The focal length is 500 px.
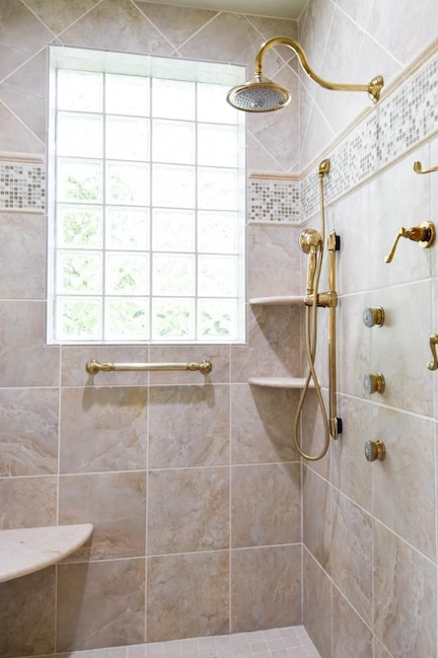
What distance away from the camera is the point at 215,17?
2186mm

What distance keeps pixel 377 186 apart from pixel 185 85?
4.01 ft

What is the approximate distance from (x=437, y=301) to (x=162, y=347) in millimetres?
1200

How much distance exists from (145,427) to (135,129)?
1297mm

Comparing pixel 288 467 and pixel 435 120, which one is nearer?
pixel 435 120

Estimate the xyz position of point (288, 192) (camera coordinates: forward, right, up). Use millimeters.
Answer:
(2218, 310, 605)

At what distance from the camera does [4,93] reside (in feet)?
6.74

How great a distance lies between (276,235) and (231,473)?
1.05m

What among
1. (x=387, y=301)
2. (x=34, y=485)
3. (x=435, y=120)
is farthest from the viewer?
(x=34, y=485)

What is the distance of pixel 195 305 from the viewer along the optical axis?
225cm

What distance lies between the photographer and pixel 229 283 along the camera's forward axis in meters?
2.28

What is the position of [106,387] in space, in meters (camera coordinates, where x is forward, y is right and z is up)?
(2.07, -0.45, -0.24)

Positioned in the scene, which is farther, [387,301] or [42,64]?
[42,64]

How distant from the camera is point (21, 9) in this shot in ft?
6.78

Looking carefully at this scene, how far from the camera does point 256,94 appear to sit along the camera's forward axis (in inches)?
62.4

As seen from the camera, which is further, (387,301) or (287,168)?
(287,168)

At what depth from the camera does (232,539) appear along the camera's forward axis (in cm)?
214

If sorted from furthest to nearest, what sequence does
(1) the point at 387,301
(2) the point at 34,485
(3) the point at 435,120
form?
(2) the point at 34,485 > (1) the point at 387,301 > (3) the point at 435,120

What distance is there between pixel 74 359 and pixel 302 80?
1536 millimetres

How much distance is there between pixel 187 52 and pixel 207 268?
36.0 inches

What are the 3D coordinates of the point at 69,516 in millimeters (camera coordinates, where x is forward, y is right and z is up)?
(2045, -590, -746)

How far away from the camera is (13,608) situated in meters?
2.00

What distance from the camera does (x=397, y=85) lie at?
135 centimetres
